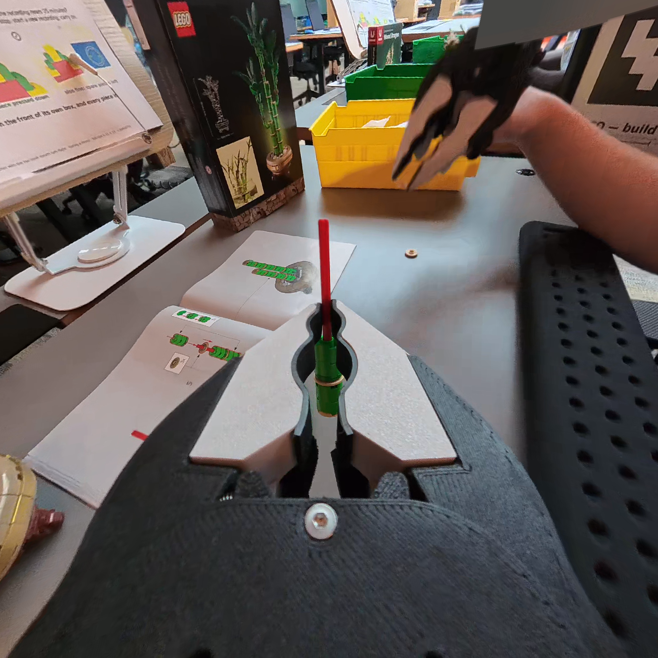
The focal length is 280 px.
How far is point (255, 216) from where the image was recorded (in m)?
0.48

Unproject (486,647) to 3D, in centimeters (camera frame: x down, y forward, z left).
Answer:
(4.3, 3.7, -2.1)

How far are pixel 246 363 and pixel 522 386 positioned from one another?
0.856 ft

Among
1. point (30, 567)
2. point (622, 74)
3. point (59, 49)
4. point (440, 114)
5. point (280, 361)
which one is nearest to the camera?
point (280, 361)

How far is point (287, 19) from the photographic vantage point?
3435 millimetres

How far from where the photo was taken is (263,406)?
78 millimetres

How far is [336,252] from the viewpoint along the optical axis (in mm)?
410

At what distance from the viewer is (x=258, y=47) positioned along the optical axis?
14.82 inches

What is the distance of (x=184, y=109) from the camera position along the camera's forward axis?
348mm

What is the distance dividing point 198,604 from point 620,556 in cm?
23.3

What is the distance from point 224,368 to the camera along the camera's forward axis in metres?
0.09

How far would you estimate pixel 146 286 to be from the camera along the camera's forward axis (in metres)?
0.38

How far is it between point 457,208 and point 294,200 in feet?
0.97

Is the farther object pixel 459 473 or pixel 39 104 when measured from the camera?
pixel 39 104

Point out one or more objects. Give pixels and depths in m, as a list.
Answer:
- green bin (384,82): 0.666 m
- printed sheet (67,89): 0.309 m
- yellow bin (359,153): 0.493 m
- white stand (96,256): 0.417 m
- black perforated mat (587,374): 0.231 m
- bare forearm (587,171): 0.310 m

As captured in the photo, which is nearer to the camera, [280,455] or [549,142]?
[280,455]

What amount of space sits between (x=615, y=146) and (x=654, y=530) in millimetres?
363

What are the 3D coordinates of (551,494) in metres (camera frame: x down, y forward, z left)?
(0.108, 0.179, -0.145)
